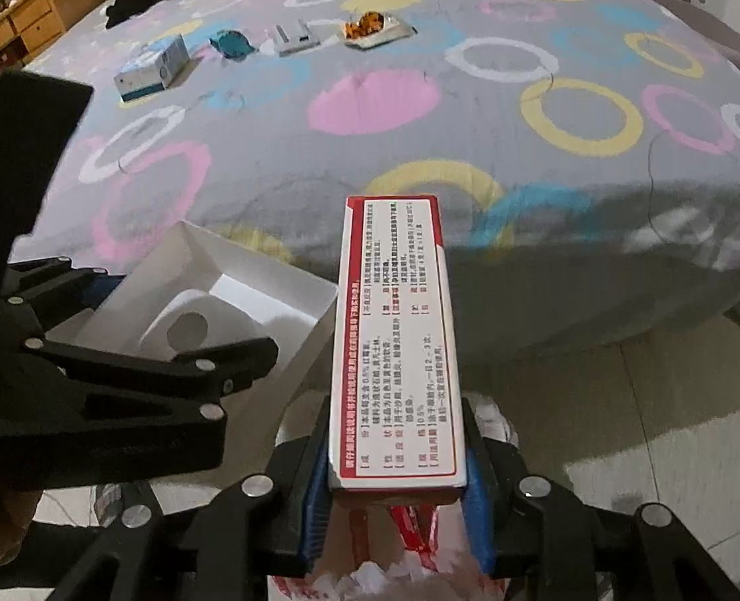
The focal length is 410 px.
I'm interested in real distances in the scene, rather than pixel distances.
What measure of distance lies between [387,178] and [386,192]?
0.01 m

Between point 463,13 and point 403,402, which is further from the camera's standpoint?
point 463,13

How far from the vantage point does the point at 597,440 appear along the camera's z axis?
53.2 centimetres

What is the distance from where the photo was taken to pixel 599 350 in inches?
23.97

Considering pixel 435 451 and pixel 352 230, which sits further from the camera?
pixel 352 230

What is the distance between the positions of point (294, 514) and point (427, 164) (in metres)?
0.21

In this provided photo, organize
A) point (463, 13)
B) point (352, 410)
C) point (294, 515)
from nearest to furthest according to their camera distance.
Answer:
point (294, 515)
point (352, 410)
point (463, 13)

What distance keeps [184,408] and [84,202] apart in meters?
0.28

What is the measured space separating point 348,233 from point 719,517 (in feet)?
2.44

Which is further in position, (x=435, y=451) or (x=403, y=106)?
(x=403, y=106)

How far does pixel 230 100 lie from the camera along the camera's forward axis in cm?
31.8

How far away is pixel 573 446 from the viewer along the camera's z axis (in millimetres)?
535

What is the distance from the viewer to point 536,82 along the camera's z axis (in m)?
0.28

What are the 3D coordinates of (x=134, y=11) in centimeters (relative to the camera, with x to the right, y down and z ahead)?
(-67.8, -80.8, 79.0)

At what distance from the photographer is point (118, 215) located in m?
0.26

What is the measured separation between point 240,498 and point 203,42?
0.58 meters

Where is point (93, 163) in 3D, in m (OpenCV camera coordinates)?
(-0.263, -0.130, 0.307)

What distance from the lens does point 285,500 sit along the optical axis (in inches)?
2.93

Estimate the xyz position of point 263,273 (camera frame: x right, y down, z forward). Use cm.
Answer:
(-5.2, -1.3, 19.5)

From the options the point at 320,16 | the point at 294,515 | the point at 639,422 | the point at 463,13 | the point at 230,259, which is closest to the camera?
the point at 294,515

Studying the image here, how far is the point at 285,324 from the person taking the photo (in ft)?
0.63

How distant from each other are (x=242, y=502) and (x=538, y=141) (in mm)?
258

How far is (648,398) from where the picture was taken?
0.55 metres
